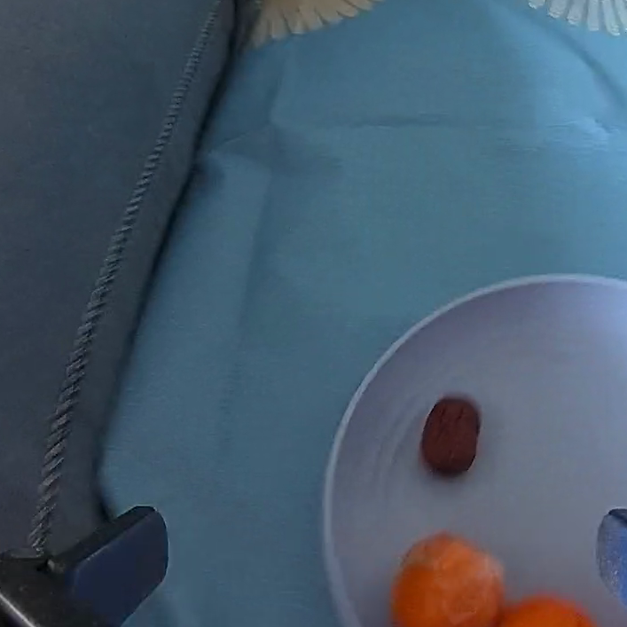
[request] Is the pale blue plate at (583, 331) to the right of the dark date or to the left of it, in the image?
(A) right (B) left
[reply] A
[request] In the image, is the dark date up or down from the pale blue plate at (583, 331)?
(A) up (B) down
[reply] B
[request] With the gripper fingers opening to 50 mm, is the dark date too wide to fit between them?
(A) Yes (B) No
[reply] B
